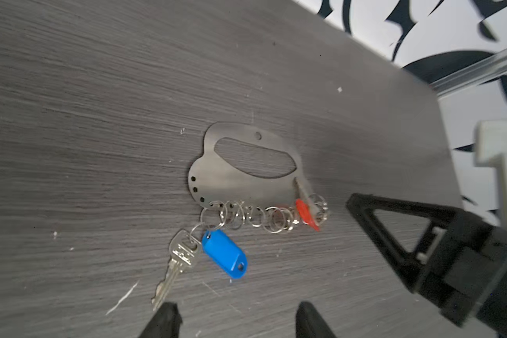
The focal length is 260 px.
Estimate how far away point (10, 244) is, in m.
0.148
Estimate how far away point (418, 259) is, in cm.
19.6
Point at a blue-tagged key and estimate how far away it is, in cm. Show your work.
Position in the image: (218, 245)
Edge pixels: (205, 233), (244, 272)
Size in the image = sqrt((244 - 205)^2 + (272 - 233)^2) = 55 px
Actual size ≈ 4.8 cm
Depth = focal length * actual size / size in the image = 260 * 4.8 / 55 = 22.7 cm
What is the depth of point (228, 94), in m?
0.264
